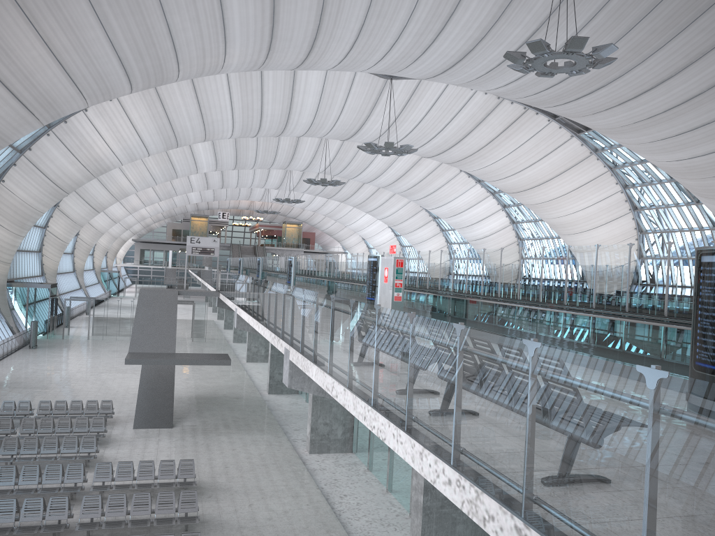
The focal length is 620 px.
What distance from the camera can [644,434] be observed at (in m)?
2.75

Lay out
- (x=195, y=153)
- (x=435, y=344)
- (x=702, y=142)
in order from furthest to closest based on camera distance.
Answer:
(x=195, y=153)
(x=702, y=142)
(x=435, y=344)

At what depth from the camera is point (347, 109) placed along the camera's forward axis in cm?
4414

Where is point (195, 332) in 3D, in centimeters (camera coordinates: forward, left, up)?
(4895, 1278, -511)

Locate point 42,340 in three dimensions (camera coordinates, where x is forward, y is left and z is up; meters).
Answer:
(44.81, 22.82, -5.28)

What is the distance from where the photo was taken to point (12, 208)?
1568 inches

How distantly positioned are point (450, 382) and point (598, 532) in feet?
5.83

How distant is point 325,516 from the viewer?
52.4ft

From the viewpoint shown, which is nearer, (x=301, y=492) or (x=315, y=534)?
(x=315, y=534)

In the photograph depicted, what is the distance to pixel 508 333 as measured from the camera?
510 inches

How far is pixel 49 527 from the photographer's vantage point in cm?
1356

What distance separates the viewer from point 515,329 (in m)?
12.7

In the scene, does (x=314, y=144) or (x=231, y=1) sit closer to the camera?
(x=231, y=1)

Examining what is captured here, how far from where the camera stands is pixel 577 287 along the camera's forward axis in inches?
522

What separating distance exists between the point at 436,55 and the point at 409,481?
20.9 metres

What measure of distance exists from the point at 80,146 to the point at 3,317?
12765 millimetres

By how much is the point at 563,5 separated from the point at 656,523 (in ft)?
91.2

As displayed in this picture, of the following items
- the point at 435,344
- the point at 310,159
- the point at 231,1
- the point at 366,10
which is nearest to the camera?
the point at 435,344

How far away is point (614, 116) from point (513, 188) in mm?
18900

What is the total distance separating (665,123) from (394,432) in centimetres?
3351

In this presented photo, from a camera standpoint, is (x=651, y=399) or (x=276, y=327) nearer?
(x=651, y=399)

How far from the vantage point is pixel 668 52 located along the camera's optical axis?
2869cm

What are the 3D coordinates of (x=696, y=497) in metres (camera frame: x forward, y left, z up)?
(2.46, -1.35, -0.92)
